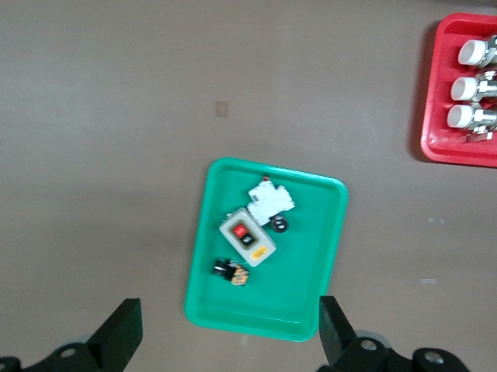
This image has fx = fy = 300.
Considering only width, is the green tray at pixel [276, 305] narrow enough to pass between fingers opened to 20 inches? yes
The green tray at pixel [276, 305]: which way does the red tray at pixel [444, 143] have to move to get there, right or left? left
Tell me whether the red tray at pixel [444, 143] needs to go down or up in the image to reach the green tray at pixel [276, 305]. down
